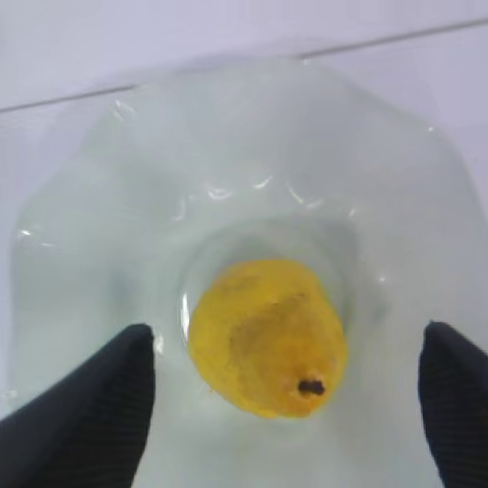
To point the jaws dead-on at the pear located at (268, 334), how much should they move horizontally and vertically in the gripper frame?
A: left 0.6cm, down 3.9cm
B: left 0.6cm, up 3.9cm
A
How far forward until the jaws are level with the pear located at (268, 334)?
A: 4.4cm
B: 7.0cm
B
